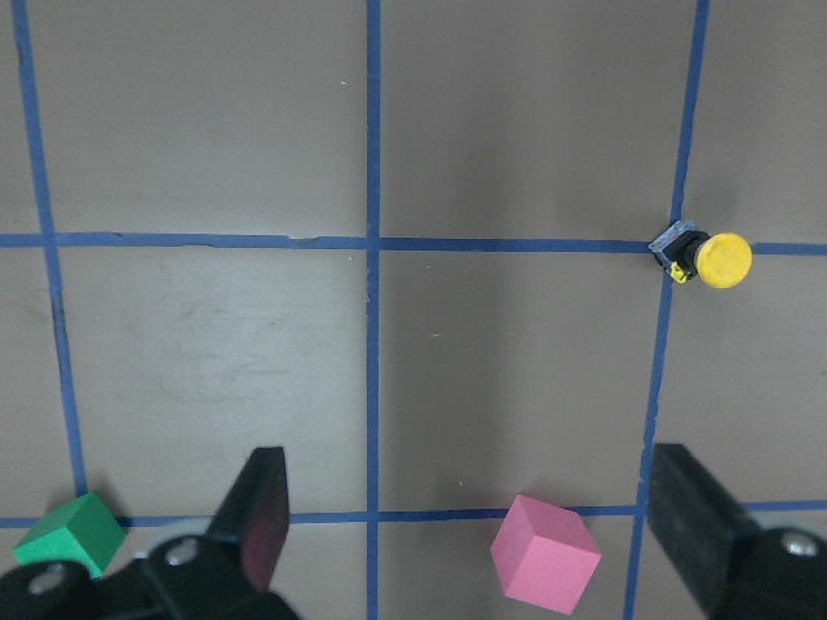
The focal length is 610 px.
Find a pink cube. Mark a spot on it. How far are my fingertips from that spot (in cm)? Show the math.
Where the fingertips would meet: at (467, 454), depth ≈ 15.9 cm
Pink cube: at (547, 568), depth ≈ 47.7 cm
Ahead = object depth - fingertip depth = 47.7 - 15.9 = 31.8 cm
Right of the fingertips ≈ 8.6 cm
Down from the fingertips ≈ 16.8 cm
Straight-line distance = sqrt(ahead^2 + right^2 + down^2) = sqrt(31.8^2 + 8.6^2 + 16.8^2) = 37.0 cm
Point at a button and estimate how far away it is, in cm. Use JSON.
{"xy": [706, 255], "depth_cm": 41.3}
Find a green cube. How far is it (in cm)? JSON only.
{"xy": [71, 536], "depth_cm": 46.0}
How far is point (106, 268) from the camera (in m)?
0.457
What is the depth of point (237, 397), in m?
0.490
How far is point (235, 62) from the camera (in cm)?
43.0
